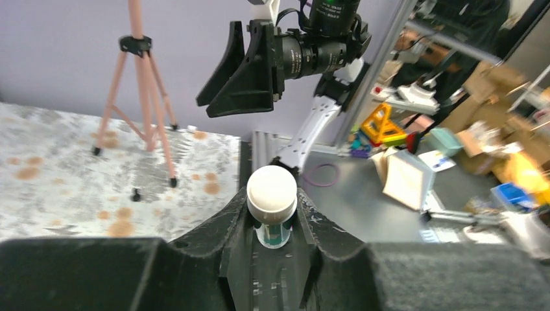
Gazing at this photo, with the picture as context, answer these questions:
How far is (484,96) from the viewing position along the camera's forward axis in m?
2.621

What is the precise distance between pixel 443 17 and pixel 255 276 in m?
0.873

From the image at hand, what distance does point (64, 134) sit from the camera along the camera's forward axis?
2.378 ft

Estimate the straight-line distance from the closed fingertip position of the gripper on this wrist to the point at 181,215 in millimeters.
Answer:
534

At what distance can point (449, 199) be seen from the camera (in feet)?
7.441

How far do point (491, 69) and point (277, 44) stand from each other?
11.272ft

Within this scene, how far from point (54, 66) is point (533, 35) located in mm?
4808

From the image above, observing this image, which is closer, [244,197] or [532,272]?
[532,272]

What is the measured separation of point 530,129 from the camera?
2.881 meters

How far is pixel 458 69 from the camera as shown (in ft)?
4.390

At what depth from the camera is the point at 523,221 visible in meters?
0.810

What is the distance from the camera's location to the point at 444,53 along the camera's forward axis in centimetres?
116.5

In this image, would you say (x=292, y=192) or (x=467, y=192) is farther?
(x=467, y=192)

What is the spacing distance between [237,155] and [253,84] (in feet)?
1.662

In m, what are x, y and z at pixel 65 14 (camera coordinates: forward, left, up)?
(0.665, 0.507, 0.347)

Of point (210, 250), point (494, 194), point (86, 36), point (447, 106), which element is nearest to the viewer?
point (210, 250)

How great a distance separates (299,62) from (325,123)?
11.44 inches

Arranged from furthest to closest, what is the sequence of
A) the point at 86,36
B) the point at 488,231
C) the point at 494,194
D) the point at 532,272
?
the point at 494,194, the point at 488,231, the point at 86,36, the point at 532,272

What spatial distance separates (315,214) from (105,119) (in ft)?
2.258

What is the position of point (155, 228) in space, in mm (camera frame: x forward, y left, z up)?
(589, 257, -148)

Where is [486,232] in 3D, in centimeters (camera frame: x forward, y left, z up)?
(81.6, -62.2, -21.9)

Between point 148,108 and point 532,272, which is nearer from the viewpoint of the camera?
point 532,272

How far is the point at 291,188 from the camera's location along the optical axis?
10.8 centimetres

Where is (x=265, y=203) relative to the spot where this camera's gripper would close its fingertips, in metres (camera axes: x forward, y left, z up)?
(-0.043, 0.002, 0.002)

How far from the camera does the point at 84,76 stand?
766 mm

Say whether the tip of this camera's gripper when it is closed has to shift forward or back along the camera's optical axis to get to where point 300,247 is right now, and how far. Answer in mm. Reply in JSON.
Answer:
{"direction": "back", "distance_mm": 52}

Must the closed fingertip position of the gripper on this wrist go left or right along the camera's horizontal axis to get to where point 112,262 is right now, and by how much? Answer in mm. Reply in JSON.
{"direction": "left", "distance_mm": 17}
